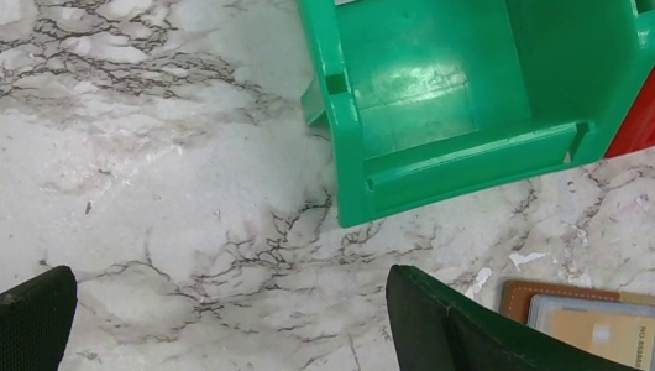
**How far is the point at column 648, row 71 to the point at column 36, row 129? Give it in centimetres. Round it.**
26 centimetres

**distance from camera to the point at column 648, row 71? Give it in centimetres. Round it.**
21 centimetres

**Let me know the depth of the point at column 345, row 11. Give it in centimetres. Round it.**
27 centimetres

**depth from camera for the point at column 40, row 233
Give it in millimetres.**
250 millimetres

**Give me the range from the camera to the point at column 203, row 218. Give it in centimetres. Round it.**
26 centimetres

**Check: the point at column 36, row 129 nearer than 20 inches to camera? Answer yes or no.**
Yes

